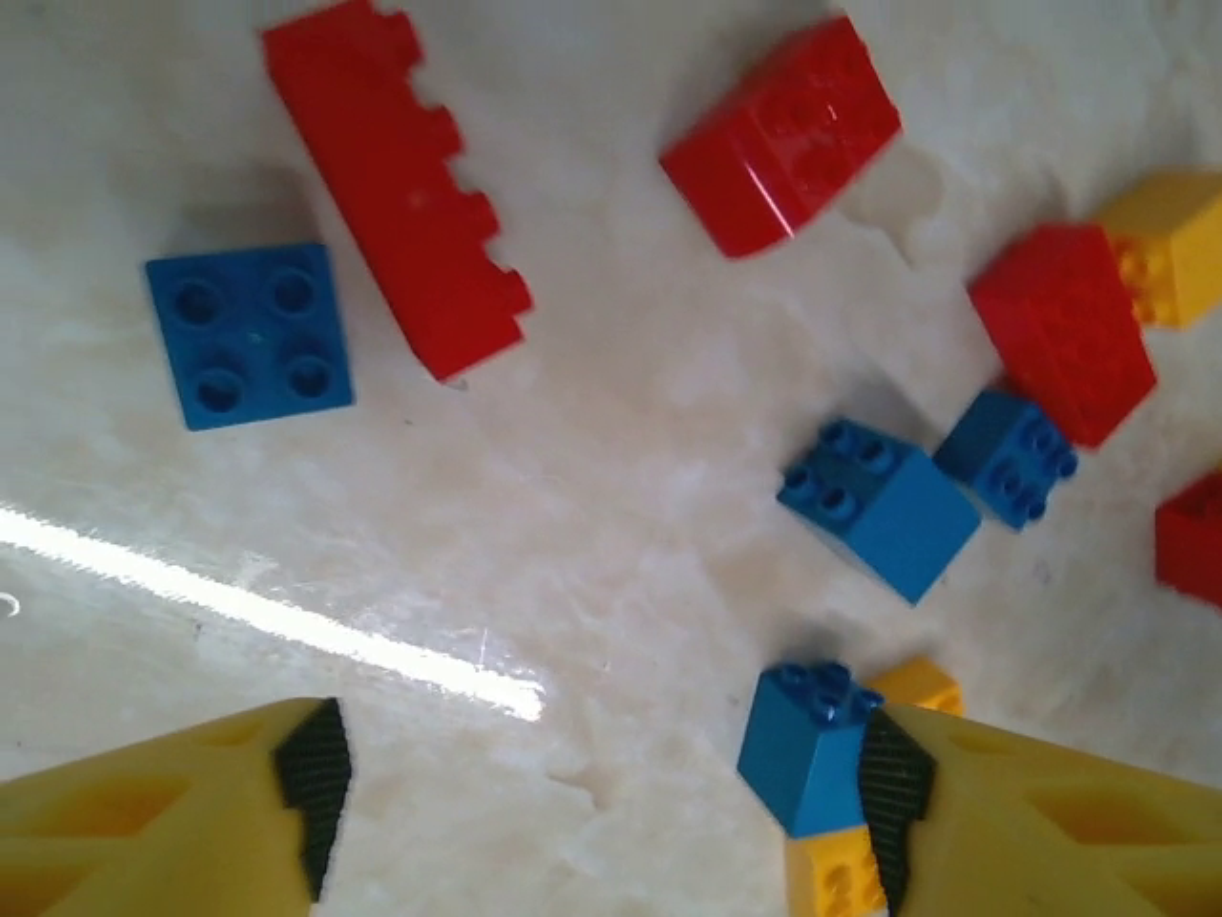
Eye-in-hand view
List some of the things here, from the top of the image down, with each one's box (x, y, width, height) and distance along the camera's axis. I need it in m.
1. red toy brick: [263, 0, 268, 380], 0.122 m
2. red toy brick: [661, 15, 240, 243], 0.166 m
3. yellow toy brick: [1094, 170, 128, 159], 0.207 m
4. red toy brick: [970, 224, 187, 223], 0.209 m
5. blue toy brick: [145, 245, 208, 185], 0.139 m
6. blue toy brick: [934, 390, 145, 139], 0.223 m
7. blue toy brick: [777, 418, 204, 186], 0.194 m
8. red toy brick: [1155, 470, 67, 139], 0.281 m
9. yellow toy brick: [867, 657, 97, 59], 0.256 m
10. blue toy brick: [737, 663, 145, 176], 0.219 m
11. yellow toy brick: [785, 827, 101, 90], 0.260 m

